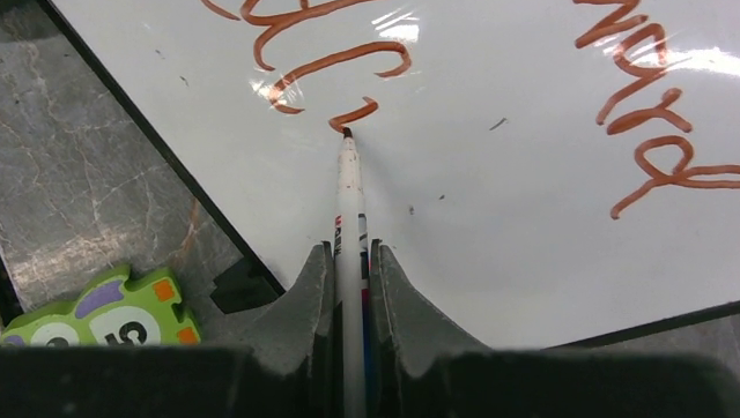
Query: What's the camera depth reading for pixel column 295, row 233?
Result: 0.213 m
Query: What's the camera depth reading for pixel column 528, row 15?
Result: 0.149 m
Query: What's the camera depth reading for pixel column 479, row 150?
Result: 0.176 m
